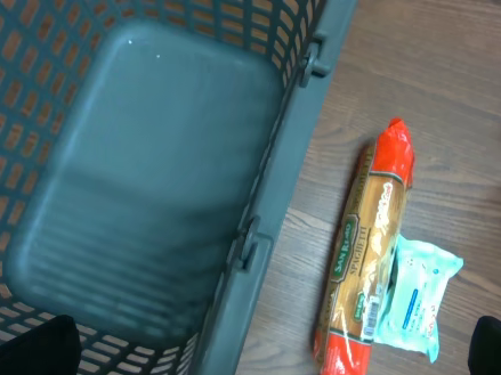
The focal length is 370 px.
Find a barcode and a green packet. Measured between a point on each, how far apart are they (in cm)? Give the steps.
Barcode: pixel (372, 318), depth: about 38.8 cm
Green packet: pixel (425, 266), depth: about 42.3 cm
Gap across the image: about 8.6 cm
Depth gap = 42.3 - 38.8 = 3.5 cm
Total distance = sqrt(gap across the image^2 + depth gap^2) = sqrt(8.6^2 + 3.5^2) = 9.3 cm
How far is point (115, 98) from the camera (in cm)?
44.5
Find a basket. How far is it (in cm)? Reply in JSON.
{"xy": [111, 117], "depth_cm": 44.1}
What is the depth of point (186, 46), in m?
0.458
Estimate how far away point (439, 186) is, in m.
0.472
